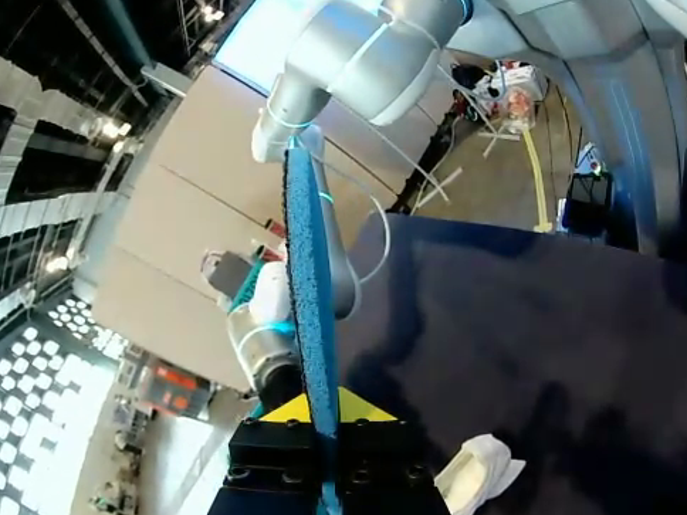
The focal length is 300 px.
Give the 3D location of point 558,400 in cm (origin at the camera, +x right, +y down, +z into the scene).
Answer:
(32.9, 20.9, 32.9)

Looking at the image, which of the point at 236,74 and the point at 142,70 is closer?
the point at 236,74

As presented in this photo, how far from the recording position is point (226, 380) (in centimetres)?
258.9

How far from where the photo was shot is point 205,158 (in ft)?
6.108

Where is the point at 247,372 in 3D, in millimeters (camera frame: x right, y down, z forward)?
(-150, 179, 430)

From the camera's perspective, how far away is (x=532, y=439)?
0.326 meters

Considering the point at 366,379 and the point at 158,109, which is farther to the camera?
the point at 158,109

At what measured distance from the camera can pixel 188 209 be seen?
6.456ft

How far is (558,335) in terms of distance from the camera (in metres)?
0.387

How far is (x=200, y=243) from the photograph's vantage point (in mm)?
2090

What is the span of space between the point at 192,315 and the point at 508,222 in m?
2.434

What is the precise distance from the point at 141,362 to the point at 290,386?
4.103m

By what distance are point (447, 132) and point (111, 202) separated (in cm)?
769.1

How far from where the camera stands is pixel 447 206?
2010 mm

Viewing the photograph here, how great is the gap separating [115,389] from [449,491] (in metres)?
7.379

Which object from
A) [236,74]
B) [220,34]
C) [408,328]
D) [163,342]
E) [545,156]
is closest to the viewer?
[408,328]

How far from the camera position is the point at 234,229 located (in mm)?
2118

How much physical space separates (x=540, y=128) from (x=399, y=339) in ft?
6.012

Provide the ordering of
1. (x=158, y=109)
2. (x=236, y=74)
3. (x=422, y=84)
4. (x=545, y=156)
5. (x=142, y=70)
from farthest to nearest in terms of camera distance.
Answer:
(x=158, y=109) → (x=142, y=70) → (x=236, y=74) → (x=545, y=156) → (x=422, y=84)

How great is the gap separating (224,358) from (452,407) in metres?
2.481

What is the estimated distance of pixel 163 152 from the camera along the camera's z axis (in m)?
1.760

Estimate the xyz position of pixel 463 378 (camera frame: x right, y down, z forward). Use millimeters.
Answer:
(225, 220, 494)

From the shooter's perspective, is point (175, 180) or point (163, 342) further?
point (163, 342)
